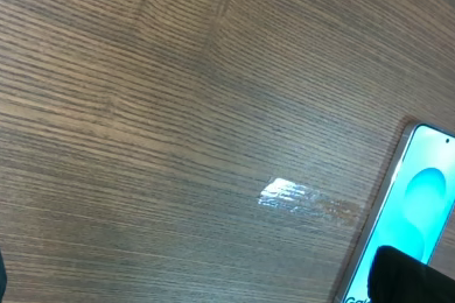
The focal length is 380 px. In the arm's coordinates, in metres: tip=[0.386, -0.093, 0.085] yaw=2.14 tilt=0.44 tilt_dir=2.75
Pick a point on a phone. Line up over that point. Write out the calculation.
Phone: pixel (432, 162)
Spot straight below the gripper: (118, 158)
Gap right in the picture ≈ 0.211 m
Gap up in the picture ≈ -0.020 m
Picture right, in the arm's axes = (cos(yaw), sin(yaw)) = (cos(2.14), sin(2.14)) = (-0.539, 0.842)
Picture up, in the arm's axes = (-sin(yaw), cos(yaw)) = (-0.842, -0.539)
Move = gap right × picture right + gap up × picture up = 0.211 × (-0.539, 0.842) + (-0.020) × (-0.842, -0.539) = (-0.097, 0.188) m
New position = tip + move = (0.386, -0.093) + (-0.097, 0.188) = (0.289, 0.095) m
Length of the move = √((-0.097)² + 0.188²) = 0.212 m
Lined up before the move (within 0.02 m)? 0.212 ≥ 0.02, so no
